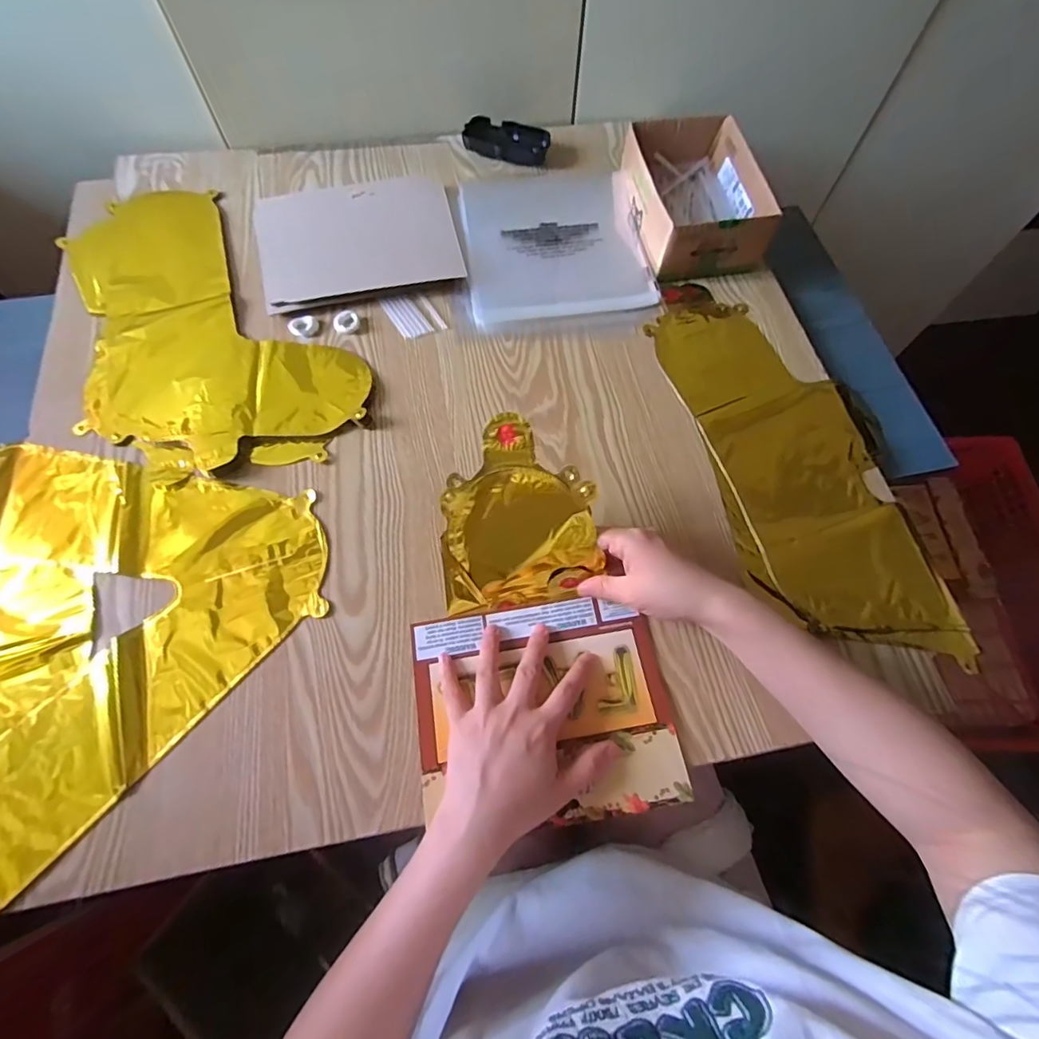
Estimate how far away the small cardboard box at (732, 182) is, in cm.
58.8
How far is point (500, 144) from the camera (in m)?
0.653
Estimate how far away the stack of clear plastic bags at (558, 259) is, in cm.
60.1
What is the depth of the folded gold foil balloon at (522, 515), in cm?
41.5
